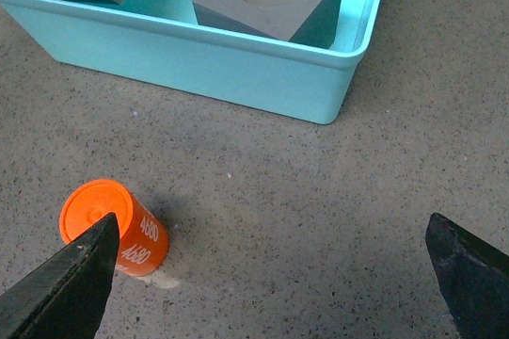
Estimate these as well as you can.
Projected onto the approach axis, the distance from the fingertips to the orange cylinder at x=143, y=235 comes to 3.8 in.
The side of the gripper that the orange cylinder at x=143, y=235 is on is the left.
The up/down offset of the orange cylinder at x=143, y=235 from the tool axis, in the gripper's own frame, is 3.9 in down.
